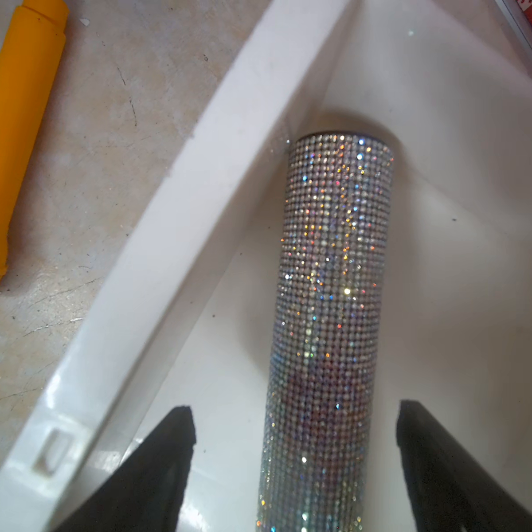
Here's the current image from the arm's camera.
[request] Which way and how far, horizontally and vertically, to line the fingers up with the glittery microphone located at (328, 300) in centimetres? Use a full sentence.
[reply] In its own frame, the gripper should go toward the glittery microphone located at (328, 300) by 1.2 centimetres right and 2.9 centimetres up.
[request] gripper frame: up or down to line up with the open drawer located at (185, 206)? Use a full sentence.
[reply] To aim directly at the open drawer located at (185, 206), the end effector must shift, in its own frame, up.
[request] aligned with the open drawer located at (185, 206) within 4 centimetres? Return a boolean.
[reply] False
